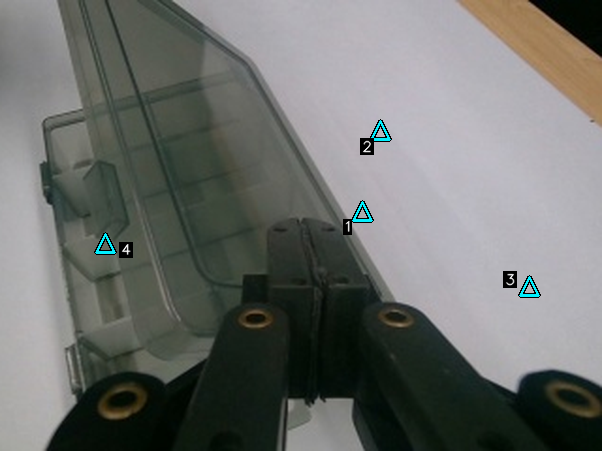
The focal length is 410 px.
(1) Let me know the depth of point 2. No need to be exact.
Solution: Around 31 cm.
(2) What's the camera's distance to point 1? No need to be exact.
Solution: Around 27 cm.
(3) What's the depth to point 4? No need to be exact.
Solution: Around 21 cm.
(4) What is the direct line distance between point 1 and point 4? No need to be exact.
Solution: Around 16 cm.
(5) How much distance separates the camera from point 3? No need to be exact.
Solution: Around 25 cm.
